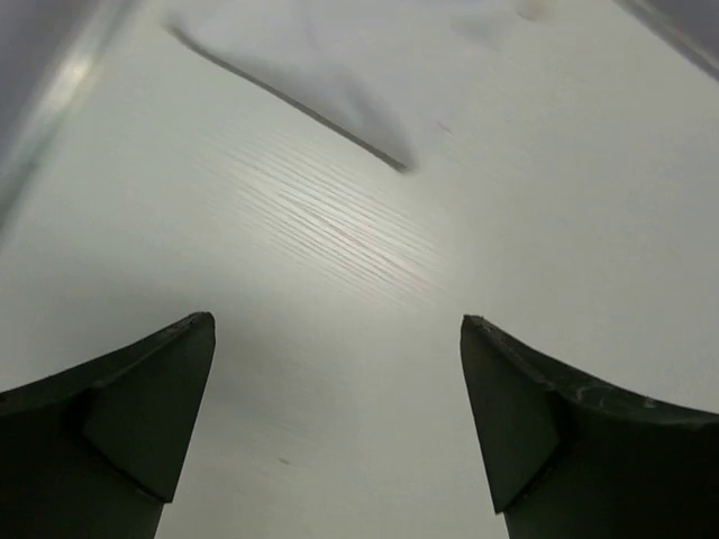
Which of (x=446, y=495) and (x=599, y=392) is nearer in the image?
(x=599, y=392)

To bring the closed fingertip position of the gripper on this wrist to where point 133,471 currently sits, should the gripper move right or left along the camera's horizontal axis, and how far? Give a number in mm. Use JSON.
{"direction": "left", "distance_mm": 43}

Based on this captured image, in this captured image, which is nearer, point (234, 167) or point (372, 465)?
point (234, 167)

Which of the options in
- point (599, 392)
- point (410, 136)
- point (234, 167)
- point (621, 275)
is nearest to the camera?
point (599, 392)

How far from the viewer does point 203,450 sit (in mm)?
335

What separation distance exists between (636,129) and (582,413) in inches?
16.74

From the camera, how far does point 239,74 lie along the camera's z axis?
1.078 ft

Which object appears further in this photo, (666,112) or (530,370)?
(666,112)

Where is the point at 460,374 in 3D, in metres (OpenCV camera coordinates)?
(0.093, 0.086, 0.375)

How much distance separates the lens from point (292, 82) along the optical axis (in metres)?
0.33

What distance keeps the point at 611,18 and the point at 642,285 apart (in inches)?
9.52

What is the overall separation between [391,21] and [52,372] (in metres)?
0.36

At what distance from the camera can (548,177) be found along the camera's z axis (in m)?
0.38

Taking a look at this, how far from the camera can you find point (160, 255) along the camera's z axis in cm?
32.0

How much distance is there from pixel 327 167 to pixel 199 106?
4.06 inches

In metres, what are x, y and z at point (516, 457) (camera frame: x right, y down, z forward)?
(0.037, 0.041, 0.098)

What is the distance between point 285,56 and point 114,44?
11.9cm

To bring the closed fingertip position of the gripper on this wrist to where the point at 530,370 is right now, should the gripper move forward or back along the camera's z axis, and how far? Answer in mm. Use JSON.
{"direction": "back", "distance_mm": 55}

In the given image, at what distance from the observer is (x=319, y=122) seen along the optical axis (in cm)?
33.9

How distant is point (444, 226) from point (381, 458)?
20.0cm

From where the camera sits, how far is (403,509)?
1.219 feet

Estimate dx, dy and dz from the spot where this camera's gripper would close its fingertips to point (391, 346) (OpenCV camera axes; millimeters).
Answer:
(38, 43, 211)

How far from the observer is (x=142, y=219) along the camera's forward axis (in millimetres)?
316

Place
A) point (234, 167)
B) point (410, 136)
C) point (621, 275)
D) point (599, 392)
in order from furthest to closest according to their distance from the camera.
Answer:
point (621, 275), point (410, 136), point (234, 167), point (599, 392)

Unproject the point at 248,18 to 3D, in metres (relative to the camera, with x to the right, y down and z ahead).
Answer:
(-0.075, -0.188, 0.322)

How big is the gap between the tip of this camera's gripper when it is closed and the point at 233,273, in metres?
0.20

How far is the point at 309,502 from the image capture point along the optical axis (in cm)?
35.4
